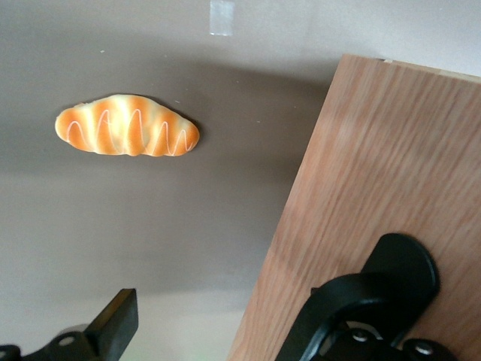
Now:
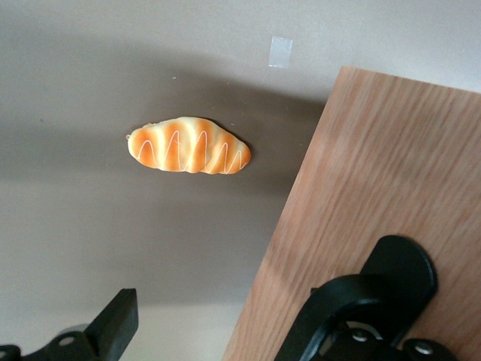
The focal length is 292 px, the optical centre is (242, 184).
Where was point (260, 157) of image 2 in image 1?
[213, 136]
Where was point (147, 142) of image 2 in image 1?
[74, 123]
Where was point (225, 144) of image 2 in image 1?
[164, 123]
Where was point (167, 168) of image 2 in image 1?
[102, 151]
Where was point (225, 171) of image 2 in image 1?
[169, 152]
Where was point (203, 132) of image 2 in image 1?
[136, 111]
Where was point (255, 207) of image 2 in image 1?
[215, 191]
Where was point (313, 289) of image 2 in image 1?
on the gripper
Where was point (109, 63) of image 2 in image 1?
[22, 35]
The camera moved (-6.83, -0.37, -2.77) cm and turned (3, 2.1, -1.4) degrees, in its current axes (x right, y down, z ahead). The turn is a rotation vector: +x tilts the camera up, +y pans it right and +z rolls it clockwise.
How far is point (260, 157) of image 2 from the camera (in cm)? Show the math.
Same point in image 1: (213, 136)
Lens distortion: small
With the camera's turn undone = (213, 136) rotated by (-3, -2.1, 1.4) degrees = (203, 151)
Parallax in x = 203 − 260 = -57 px
Pixels from centre = 203 − 242 = -39 px
Depth = (focal length × move right − pixels from centre × move ahead) / parallax = (292 × (-6.83) − (-39) × (-2.77)) / (-57) = (-1994.36 − 108.03) / (-57) = -2102.39 / (-57) = 36.9 cm
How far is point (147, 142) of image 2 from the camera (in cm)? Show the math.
Same point in image 1: (74, 123)
Lens distortion: small
With the camera's turn undone = (74, 123) rotated by (-3, -2.1, 1.4) degrees = (63, 133)
Parallax in x = 63 − 147 = -84 px
Pixels from centre = 63 − 242 = -179 px
Depth = (focal length × move right − pixels from centre × move ahead) / parallax = (292 × (-6.83) − (-179) × (-2.77)) / (-84) = (-1994.36 − 495.83) / (-84) = -2490.19 / (-84) = 29.6 cm
